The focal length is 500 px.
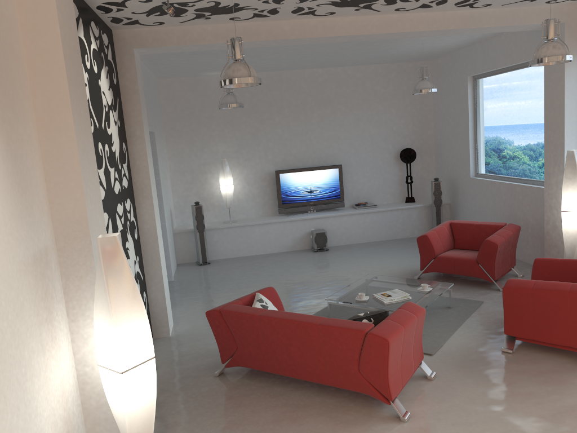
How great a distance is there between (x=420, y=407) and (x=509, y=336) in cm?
145

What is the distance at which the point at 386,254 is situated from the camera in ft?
29.2

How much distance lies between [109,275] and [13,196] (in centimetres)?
61

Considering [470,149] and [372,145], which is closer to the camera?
[470,149]

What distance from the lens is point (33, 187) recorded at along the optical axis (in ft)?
8.71

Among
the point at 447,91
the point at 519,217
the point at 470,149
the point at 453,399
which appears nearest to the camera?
the point at 453,399

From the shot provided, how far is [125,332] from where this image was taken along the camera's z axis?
106 inches

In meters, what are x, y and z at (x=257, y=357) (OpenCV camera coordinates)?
(-0.27, 1.26, 4.47)

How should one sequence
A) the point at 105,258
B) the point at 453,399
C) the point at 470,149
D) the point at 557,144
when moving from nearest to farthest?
the point at 105,258 < the point at 453,399 < the point at 557,144 < the point at 470,149

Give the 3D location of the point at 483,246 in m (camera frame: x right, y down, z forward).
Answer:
(2.56, 0.39, 6.56)

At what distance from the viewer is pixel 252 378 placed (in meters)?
4.72

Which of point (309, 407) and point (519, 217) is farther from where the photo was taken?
point (519, 217)

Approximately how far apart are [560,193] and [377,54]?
3930 mm

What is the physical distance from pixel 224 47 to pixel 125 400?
4296 millimetres

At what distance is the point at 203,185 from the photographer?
32.8ft

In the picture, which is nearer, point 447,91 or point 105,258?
point 105,258

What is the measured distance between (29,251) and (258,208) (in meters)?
7.73

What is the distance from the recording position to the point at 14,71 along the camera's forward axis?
101 inches

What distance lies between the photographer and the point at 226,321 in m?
4.50

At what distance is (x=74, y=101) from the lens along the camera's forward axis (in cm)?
288

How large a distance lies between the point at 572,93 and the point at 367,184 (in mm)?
4723

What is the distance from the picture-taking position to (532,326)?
4706 millimetres

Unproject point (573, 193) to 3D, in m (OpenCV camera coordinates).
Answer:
(3.38, -0.27, 5.92)
